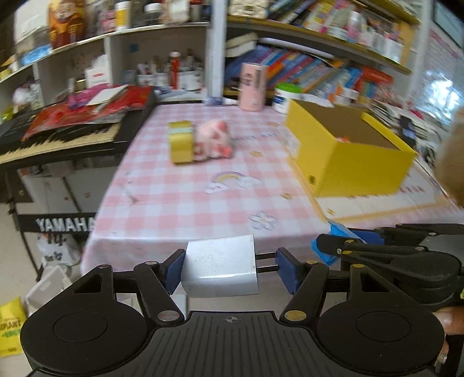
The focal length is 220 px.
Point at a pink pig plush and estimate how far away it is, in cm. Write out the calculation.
Pixel: (213, 141)
Endpoints: (210, 120), (213, 158)
Apparent span = √((213 − 210)² + (158 − 120)²) = 38 px
Physical span ≈ 7.8 cm
Distance from the camera = focal length × physical span / apparent span = 220 × 7.8 / 38 = 45.2 cm
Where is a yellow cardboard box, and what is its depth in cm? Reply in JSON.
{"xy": [348, 155], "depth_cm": 31.8}
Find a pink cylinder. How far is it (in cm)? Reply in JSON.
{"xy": [252, 88], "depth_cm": 63.4}
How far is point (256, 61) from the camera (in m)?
0.71
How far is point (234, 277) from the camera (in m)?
0.12
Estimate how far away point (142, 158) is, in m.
0.44
